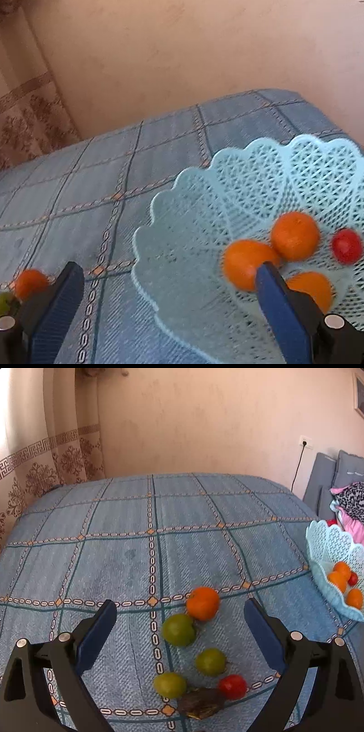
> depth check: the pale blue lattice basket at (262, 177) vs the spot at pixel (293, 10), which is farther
The spot at pixel (293, 10).
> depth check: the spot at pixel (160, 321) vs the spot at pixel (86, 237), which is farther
The spot at pixel (86, 237).
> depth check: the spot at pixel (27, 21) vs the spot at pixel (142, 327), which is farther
The spot at pixel (27, 21).
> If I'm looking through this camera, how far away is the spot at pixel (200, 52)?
43 inches.
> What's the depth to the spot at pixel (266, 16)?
39 inches.
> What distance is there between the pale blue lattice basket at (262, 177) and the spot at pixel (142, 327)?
7 inches.
